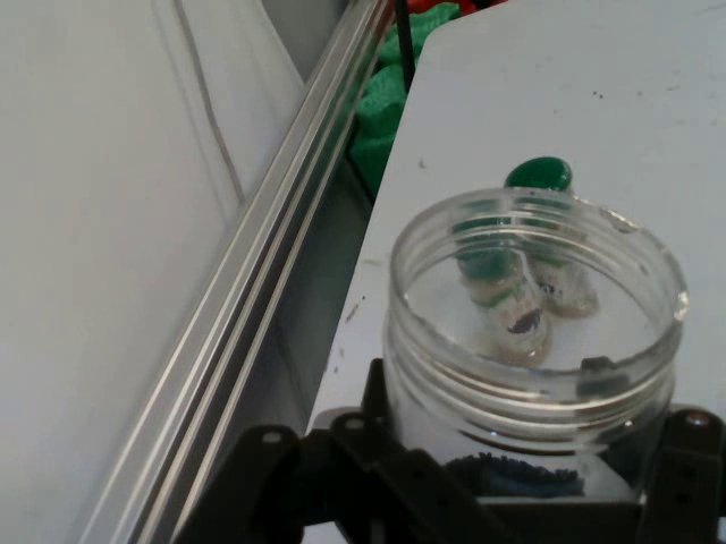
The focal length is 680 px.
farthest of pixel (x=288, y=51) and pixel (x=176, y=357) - Pixel (x=288, y=51).
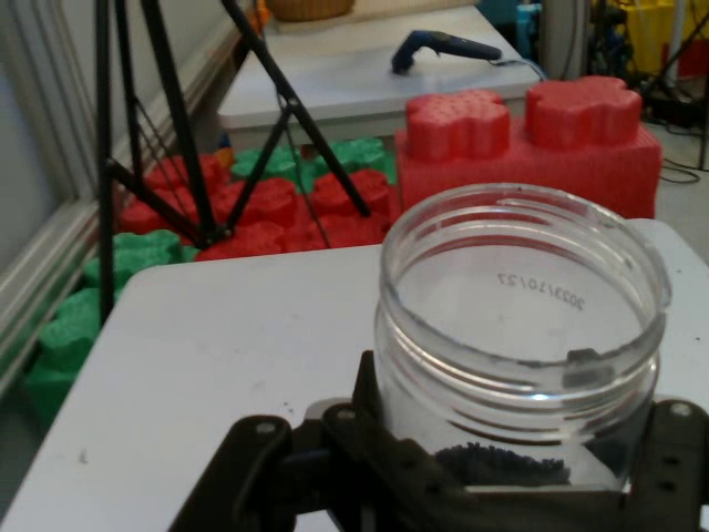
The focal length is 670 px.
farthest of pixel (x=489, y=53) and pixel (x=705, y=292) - Pixel (x=489, y=53).
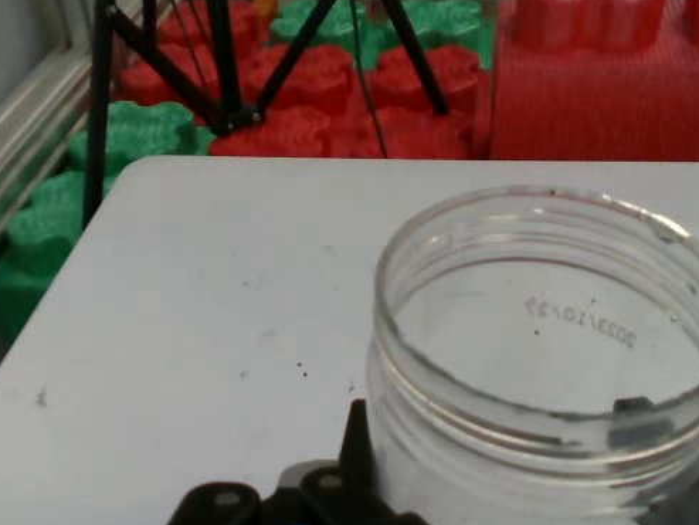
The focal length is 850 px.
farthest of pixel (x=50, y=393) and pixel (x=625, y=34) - Pixel (x=625, y=34).
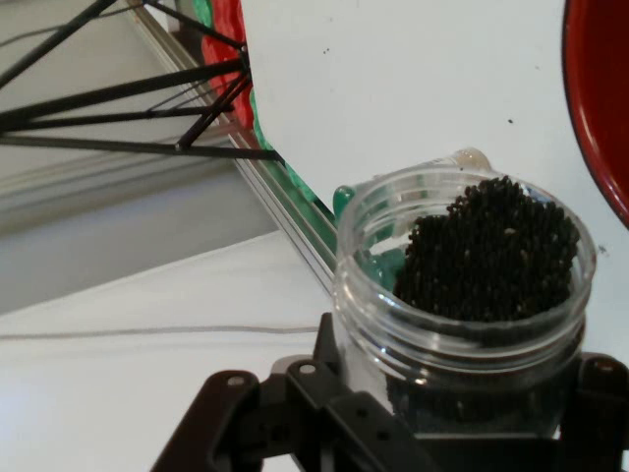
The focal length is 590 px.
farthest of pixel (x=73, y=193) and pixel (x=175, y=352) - Pixel (x=73, y=193).
